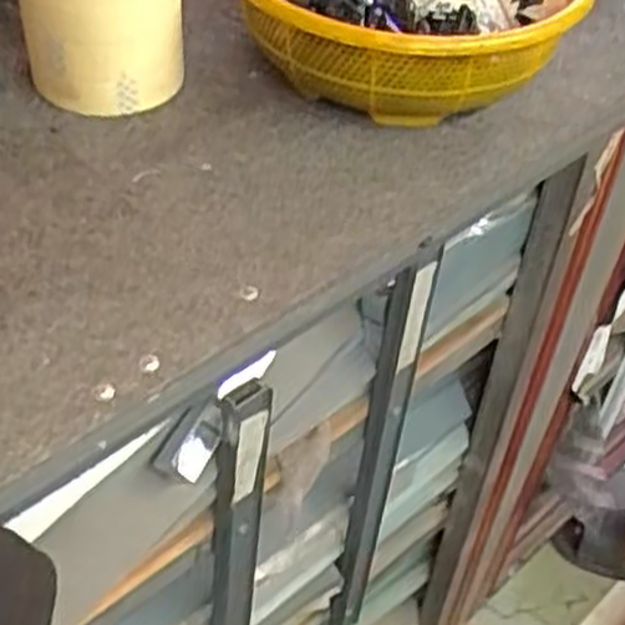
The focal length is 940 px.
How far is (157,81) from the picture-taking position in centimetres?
57.7

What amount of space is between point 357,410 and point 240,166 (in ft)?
0.831

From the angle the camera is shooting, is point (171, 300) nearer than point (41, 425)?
No

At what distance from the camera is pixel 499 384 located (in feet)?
2.910

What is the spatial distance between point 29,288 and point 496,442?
58.6 cm

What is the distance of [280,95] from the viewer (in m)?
0.609

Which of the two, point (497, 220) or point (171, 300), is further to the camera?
point (497, 220)

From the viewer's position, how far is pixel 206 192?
526 mm

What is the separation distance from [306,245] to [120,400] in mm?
134

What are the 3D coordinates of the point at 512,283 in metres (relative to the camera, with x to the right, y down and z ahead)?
(0.170, -0.025, 0.796)

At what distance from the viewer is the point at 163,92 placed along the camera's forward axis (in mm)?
582

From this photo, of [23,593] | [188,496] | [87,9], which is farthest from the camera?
[188,496]

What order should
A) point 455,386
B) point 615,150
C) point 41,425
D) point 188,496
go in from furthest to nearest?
1. point 455,386
2. point 615,150
3. point 188,496
4. point 41,425

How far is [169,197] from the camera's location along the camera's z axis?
1.719ft

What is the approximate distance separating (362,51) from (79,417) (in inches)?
9.70

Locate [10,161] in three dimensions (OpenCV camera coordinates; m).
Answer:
(-0.169, -0.085, 0.541)

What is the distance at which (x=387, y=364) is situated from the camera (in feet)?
2.283

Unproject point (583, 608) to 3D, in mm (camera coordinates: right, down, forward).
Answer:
(422, 460, 1447)

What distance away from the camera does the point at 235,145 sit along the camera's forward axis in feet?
1.829

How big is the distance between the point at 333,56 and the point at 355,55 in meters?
0.015

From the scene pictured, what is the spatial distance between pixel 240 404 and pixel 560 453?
0.800 metres

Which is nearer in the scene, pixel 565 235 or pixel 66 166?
pixel 66 166

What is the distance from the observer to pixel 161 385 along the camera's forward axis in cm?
42.9
